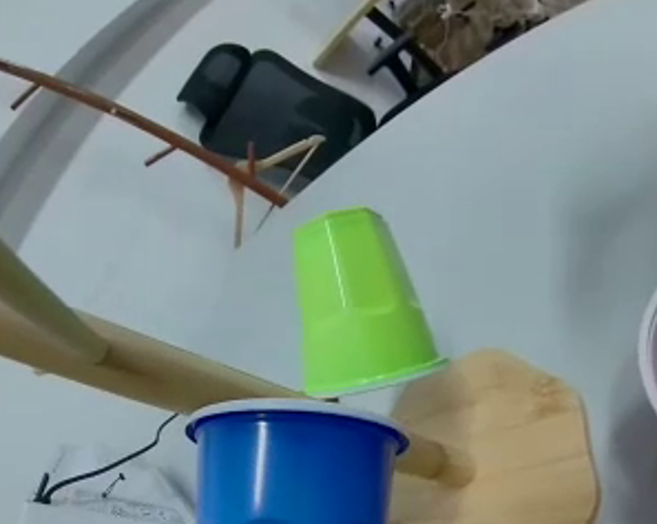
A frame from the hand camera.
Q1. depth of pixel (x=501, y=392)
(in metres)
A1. ~0.184 m

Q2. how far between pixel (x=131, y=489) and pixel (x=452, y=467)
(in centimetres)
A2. ~46.9 cm

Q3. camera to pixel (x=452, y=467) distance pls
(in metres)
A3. ~0.153 m

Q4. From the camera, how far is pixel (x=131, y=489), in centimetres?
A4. ~35.8 cm

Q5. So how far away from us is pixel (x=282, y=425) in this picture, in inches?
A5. ~2.8 in

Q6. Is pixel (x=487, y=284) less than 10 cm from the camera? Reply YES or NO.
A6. NO

